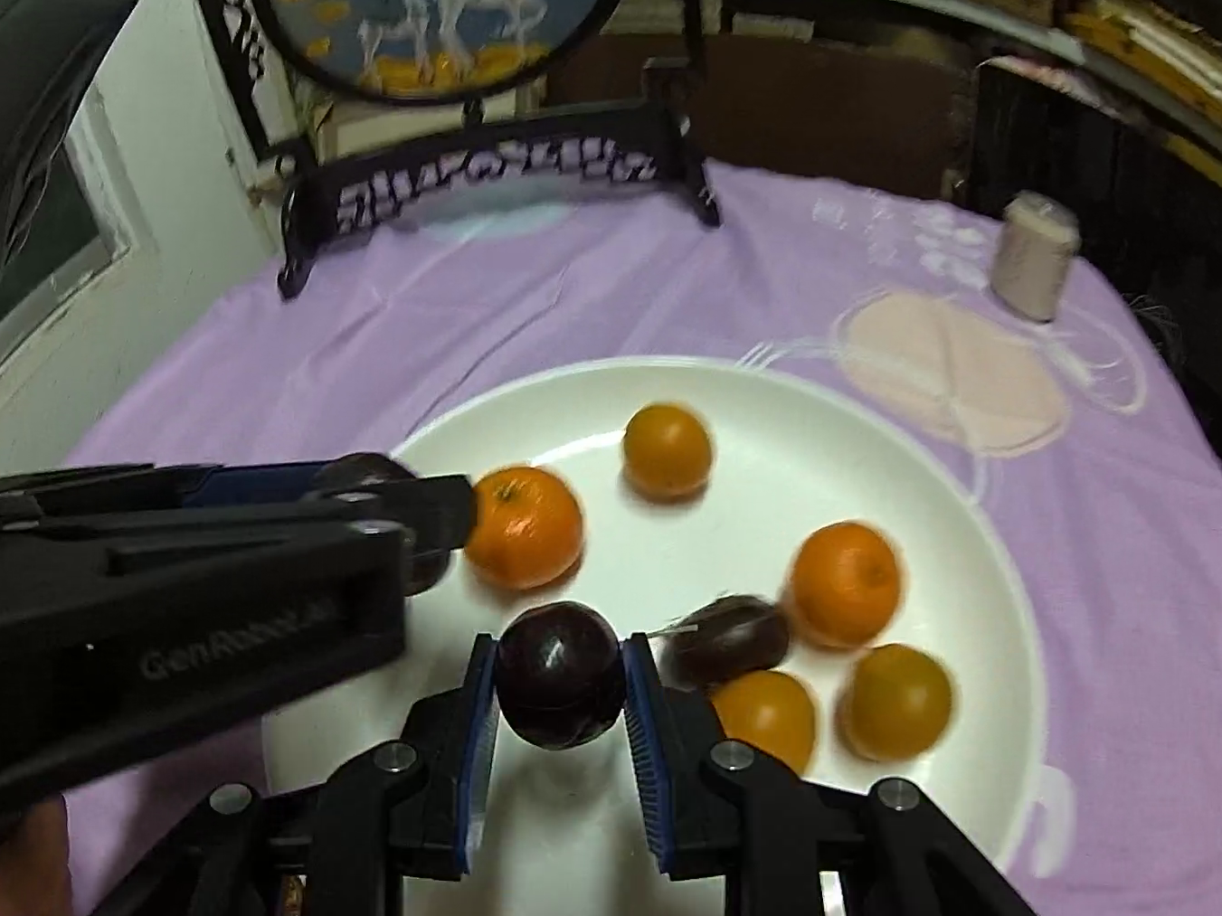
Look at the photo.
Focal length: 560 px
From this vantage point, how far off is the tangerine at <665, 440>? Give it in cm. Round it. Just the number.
20
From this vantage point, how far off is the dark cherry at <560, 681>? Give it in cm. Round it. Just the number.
10
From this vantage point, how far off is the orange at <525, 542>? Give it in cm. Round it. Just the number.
18
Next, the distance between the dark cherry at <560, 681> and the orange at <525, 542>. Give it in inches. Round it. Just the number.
3
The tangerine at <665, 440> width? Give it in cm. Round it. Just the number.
3
